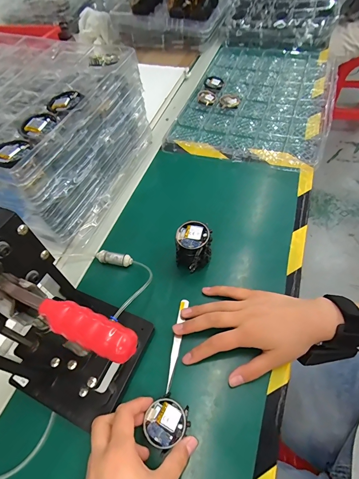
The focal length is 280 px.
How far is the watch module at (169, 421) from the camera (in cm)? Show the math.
Edge pixels: (177, 402), (152, 446)
Physical span parallel to the image plane ~ 5.5 cm
Span in pixels = sqrt((177 - 152)**2 + (446 - 402)**2) = 51 px
Distance = focal length * physical span / span in pixels = 280 * 5.5 / 51 = 30.2 cm
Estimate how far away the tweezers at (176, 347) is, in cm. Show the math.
Edge pixels: (185, 299), (165, 395)
Physical span parallel to the image plane ~ 12.3 cm
Span in pixels = sqrt((185 - 165)**2 + (395 - 299)**2) = 98 px
Distance = focal length * physical span / span in pixels = 280 * 12.3 / 98 = 35.1 cm
